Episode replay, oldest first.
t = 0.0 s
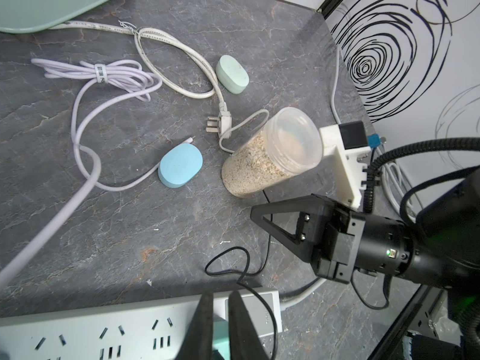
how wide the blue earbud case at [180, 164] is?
4.1 cm.

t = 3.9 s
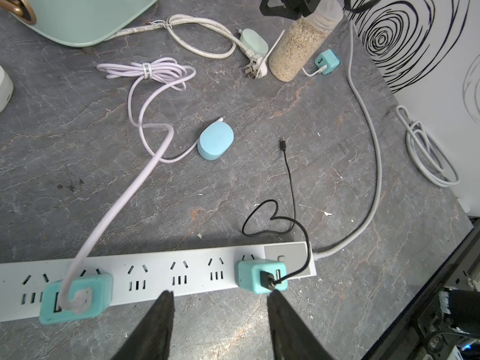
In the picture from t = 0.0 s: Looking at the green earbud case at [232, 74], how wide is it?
5.9 cm.

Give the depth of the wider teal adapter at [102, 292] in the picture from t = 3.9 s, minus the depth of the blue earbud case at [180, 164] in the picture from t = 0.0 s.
-8.8 cm.

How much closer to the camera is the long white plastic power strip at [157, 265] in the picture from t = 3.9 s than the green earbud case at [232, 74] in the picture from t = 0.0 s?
11.5 cm.

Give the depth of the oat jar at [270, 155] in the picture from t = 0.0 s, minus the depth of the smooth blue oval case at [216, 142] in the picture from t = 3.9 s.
-8.0 cm.

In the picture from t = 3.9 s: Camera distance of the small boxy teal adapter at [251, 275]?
20.0 cm.

